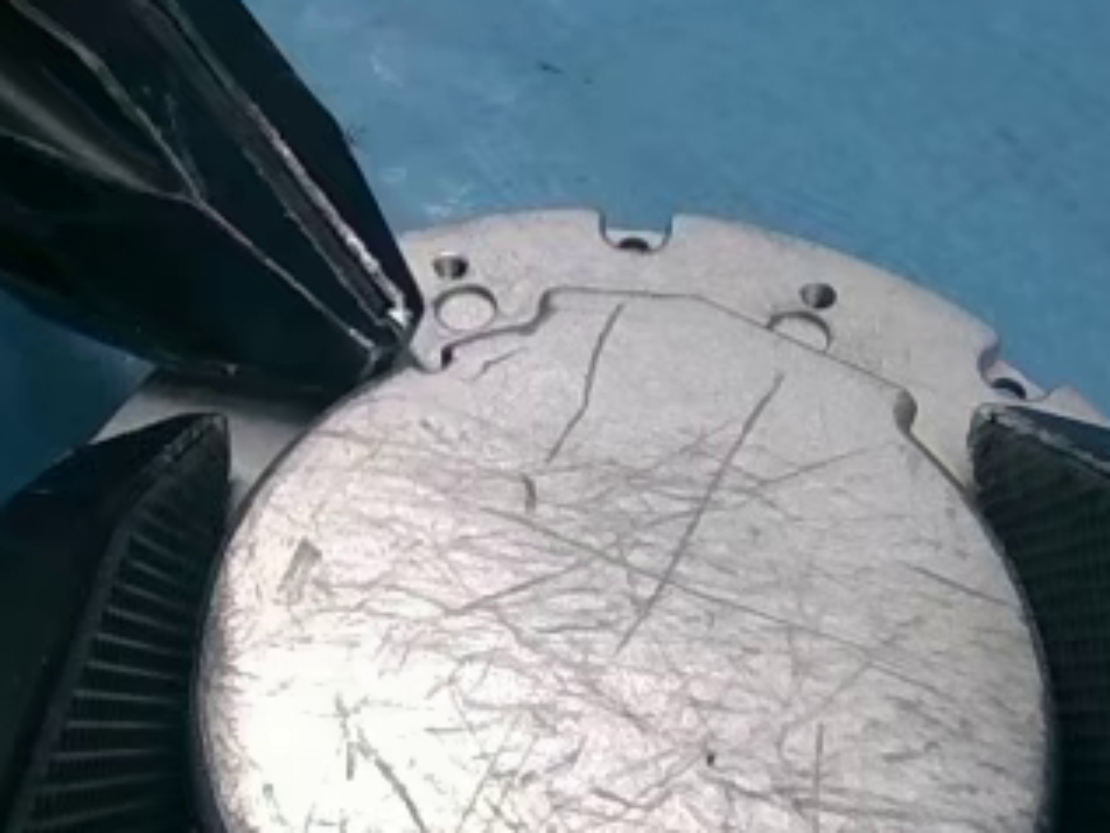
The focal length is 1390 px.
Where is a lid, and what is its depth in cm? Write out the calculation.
Location: (618, 691)
Opposite edges: (197, 714), (1041, 714)
Apparent span = 1041 − 197 = 844 px
Real span ≈ 5.1 cm
Distance = focal length × real span / apparent span = 1390 × 5.1 / 844 = 8.4 cm
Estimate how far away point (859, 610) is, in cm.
8.8
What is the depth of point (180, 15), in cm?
10.7
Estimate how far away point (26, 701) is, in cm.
6.8
